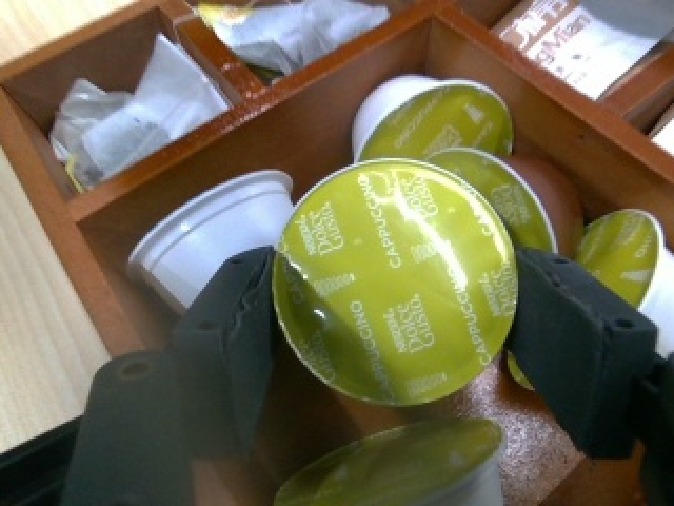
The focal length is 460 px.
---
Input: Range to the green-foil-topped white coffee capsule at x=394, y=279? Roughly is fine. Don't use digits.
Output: eighty-five millimetres
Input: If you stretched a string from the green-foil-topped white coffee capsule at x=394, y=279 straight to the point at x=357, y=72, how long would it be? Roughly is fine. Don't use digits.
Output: eighty-two millimetres
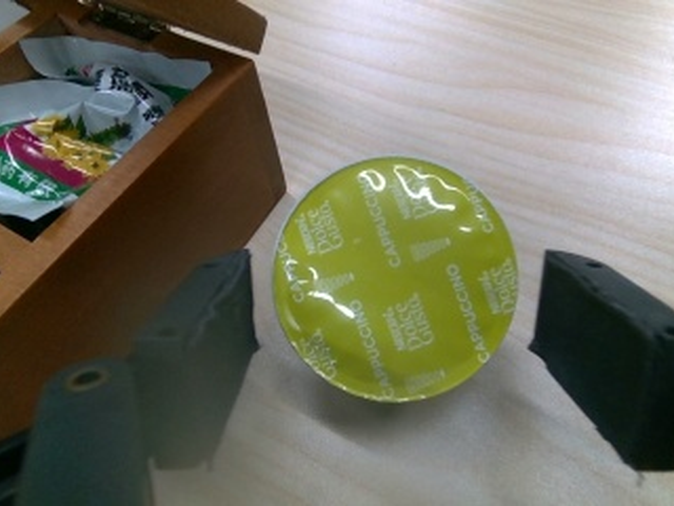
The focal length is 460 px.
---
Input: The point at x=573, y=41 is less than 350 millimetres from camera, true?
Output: yes
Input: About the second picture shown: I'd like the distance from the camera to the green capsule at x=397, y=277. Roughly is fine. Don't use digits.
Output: eighty-six millimetres
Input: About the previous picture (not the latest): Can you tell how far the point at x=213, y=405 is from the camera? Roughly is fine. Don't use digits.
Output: sixty-nine millimetres
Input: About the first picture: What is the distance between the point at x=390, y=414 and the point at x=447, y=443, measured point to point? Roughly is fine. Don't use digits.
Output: forty-five millimetres
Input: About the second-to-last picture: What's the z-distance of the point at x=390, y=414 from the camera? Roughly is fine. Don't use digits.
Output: one hundred thirty-five millimetres
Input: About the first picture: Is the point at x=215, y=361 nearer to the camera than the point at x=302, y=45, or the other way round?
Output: the point at x=215, y=361
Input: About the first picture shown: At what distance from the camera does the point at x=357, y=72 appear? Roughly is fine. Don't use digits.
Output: one hundred forty millimetres
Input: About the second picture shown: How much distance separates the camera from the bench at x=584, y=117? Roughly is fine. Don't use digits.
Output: one hundred sixty-two millimetres
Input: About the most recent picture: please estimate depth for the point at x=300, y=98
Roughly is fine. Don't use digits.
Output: one hundred seventy-nine millimetres
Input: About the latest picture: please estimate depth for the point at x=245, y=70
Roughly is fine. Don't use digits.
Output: one hundred eleven millimetres
